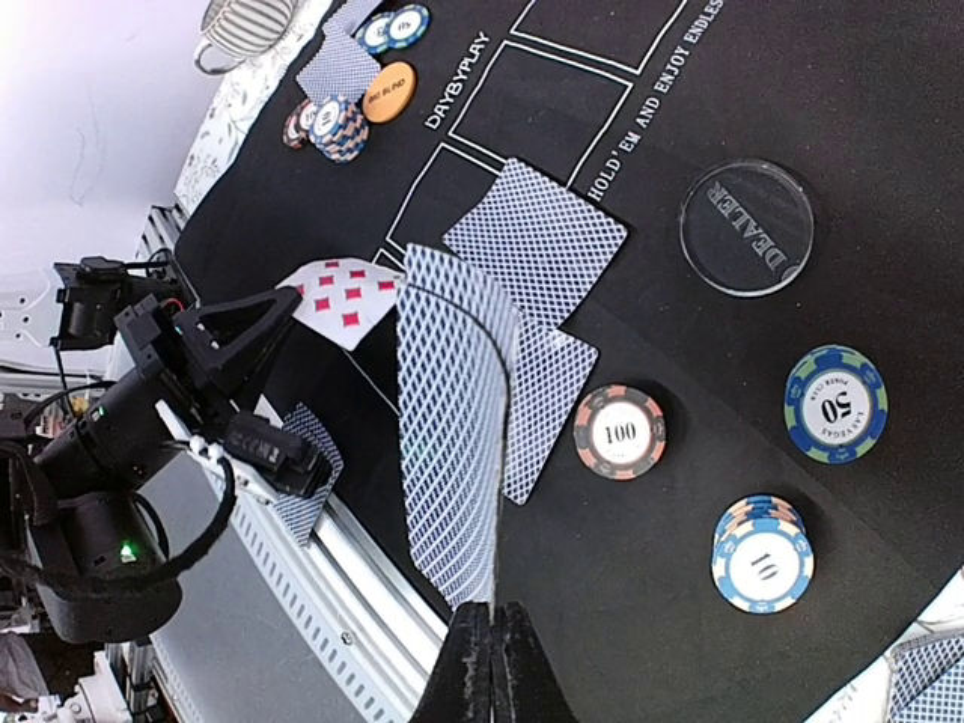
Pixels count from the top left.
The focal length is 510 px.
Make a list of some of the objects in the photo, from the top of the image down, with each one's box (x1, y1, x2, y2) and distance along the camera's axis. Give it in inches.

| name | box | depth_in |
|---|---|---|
| black poker mat | [178, 0, 964, 723] | 9.1 |
| green blue poker chip | [387, 5, 431, 50] | 12.6 |
| green blue poker chip | [354, 12, 396, 56] | 13.3 |
| orange big blind button | [363, 62, 416, 124] | 12.7 |
| green blue poker chip | [783, 345, 889, 464] | 6.0 |
| green blue poker chip | [711, 517, 815, 615] | 6.5 |

